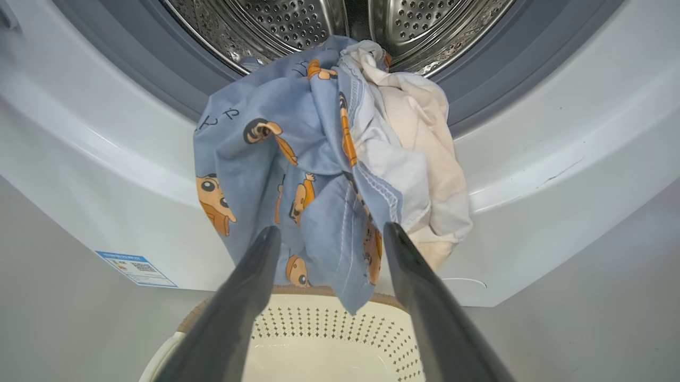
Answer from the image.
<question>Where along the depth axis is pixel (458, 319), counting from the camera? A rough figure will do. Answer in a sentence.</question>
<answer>Its depth is about 0.06 m.</answer>
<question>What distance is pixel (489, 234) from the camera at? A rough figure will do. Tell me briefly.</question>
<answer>About 0.26 m.</answer>
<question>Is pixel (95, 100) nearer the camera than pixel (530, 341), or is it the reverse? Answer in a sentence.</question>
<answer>Pixel (95, 100) is the nearer one.</answer>
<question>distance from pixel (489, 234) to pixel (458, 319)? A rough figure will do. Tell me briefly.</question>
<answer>roughly 0.23 m</answer>
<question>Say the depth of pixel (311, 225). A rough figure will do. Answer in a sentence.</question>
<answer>The depth is 0.13 m.</answer>
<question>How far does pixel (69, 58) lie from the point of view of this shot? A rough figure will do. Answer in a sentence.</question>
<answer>It's 0.16 m away.</answer>
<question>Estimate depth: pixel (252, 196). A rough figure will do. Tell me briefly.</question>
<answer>Estimated at 0.17 m.</answer>
